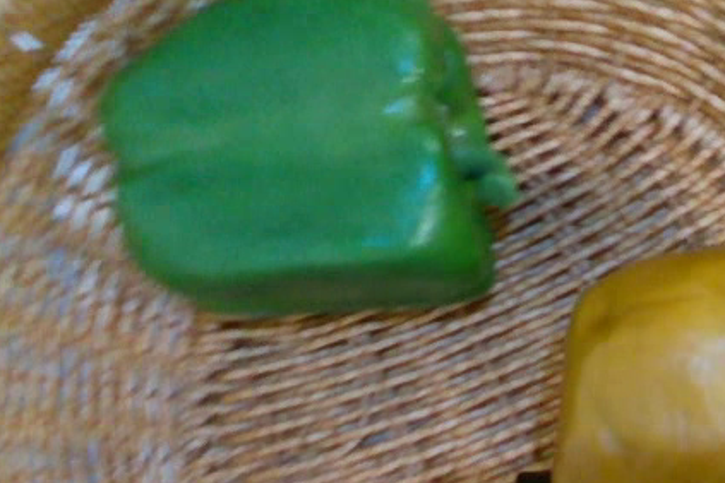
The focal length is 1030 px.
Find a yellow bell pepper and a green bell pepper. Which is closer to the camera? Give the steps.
Yellow bell pepper: pixel (705, 413), depth ≈ 15.4 cm
Green bell pepper: pixel (302, 144), depth ≈ 20.3 cm
Comparison: 15.4 < 20.3
Closer to the camera: yellow bell pepper
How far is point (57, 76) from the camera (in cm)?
22.9
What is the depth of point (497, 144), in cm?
25.7
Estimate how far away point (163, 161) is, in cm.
21.1
